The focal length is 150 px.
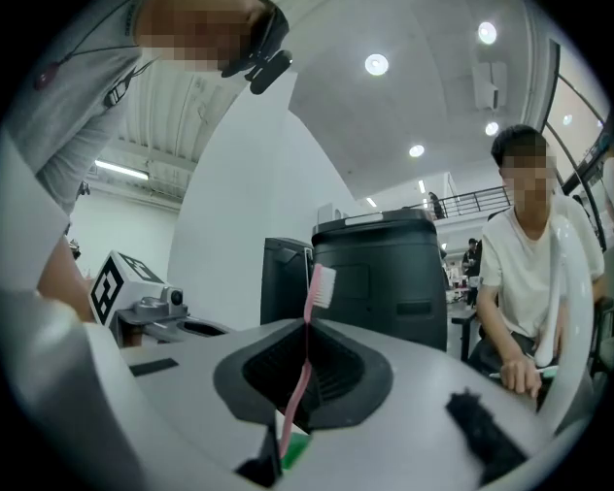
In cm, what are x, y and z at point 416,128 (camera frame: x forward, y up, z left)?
(284.5, 328.7, -303.0)

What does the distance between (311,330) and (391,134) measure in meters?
5.138

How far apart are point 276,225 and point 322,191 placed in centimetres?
117.5

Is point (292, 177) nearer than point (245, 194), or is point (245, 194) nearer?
point (245, 194)

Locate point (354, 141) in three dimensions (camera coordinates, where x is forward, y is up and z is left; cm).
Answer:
(371.0, 311.8, -138.9)

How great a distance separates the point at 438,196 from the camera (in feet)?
13.614

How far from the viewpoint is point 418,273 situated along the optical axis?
39.7 cm

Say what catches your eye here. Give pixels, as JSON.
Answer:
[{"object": "thin pink toothbrush", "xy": [297, 395]}]

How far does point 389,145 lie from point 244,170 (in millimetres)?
5075

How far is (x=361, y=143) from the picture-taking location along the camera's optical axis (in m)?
3.737

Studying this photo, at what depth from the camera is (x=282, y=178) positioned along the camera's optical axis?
167.2cm

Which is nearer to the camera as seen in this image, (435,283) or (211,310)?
(211,310)

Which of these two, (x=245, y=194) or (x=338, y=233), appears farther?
(x=338, y=233)

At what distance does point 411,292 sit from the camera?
39.2 centimetres

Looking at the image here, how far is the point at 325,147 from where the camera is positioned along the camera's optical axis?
13.199 feet

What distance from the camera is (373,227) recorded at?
0.473m

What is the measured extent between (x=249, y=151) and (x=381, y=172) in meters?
5.718

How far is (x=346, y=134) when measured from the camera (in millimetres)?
3531
